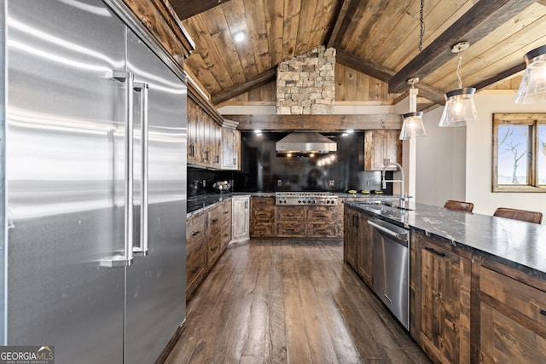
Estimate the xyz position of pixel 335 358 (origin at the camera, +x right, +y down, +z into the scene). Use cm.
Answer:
(43, 120, 172)

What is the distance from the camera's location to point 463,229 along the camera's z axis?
5.64 feet

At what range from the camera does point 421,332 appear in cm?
176

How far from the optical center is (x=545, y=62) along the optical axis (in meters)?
1.48

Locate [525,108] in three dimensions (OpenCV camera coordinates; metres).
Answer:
(4.55, -1.33, 4.57)

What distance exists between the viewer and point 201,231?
2850 mm

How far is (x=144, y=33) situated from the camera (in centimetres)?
129

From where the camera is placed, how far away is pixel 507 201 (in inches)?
182

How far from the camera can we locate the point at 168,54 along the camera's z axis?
1627 millimetres

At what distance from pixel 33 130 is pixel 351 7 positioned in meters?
4.59

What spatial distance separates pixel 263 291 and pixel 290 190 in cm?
328

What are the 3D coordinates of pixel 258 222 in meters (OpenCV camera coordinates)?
(-0.28, 0.83, 5.12)

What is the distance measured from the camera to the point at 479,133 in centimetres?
466

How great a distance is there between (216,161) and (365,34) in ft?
11.5

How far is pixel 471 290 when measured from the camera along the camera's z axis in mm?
1314

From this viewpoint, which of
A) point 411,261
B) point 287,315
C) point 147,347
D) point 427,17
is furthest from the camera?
point 427,17

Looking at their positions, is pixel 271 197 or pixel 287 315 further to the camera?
pixel 271 197

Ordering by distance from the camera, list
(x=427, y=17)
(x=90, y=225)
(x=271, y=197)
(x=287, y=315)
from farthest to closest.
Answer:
(x=271, y=197)
(x=427, y=17)
(x=287, y=315)
(x=90, y=225)

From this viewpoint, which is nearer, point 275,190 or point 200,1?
point 200,1

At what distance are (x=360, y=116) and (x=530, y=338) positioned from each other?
4669mm

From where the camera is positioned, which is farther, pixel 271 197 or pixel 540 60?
pixel 271 197

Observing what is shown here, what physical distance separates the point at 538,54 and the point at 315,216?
155 inches

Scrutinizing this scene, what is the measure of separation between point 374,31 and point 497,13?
3085 mm
